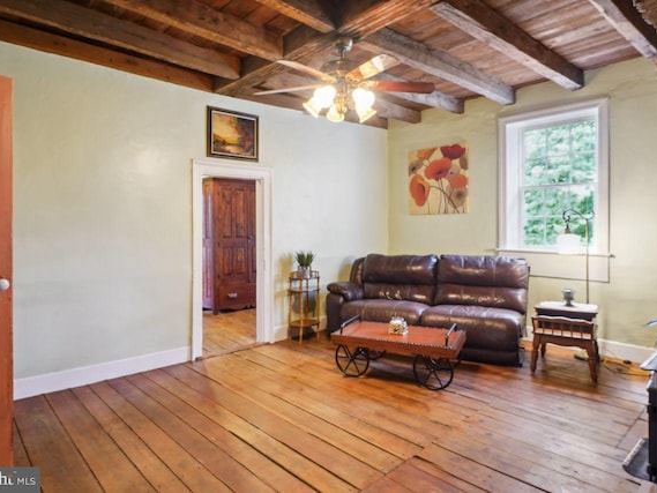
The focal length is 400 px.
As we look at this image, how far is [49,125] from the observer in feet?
10.3

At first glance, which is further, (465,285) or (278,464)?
(465,285)

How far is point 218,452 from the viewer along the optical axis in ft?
7.61

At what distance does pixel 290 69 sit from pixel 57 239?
2.40 metres

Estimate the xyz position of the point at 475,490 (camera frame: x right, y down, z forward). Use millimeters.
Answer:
(707, 1175, 1943)

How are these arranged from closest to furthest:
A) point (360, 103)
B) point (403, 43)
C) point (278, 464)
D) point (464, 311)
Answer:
point (278, 464) < point (360, 103) < point (403, 43) < point (464, 311)

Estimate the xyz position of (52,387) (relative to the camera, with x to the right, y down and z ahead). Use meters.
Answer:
(-2.16, 1.10, 3.17)

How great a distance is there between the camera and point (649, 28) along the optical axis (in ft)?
9.60

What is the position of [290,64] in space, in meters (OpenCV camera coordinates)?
(-0.26, -1.22, 2.71)

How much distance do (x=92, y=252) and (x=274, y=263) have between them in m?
1.81

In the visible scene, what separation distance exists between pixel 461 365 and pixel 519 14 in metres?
2.90

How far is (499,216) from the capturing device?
185 inches

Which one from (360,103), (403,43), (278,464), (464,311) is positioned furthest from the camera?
(464,311)

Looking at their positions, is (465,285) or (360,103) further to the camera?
(465,285)

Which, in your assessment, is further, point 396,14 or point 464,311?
point 464,311

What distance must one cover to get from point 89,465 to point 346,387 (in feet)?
5.87

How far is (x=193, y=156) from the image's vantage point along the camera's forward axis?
3928mm

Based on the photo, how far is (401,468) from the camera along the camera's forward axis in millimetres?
2131

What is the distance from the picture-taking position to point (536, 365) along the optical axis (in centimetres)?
367

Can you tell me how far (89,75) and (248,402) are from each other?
9.59ft

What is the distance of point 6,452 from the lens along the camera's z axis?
199cm

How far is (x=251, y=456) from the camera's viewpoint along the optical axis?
2272mm

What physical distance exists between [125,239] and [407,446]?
9.23ft
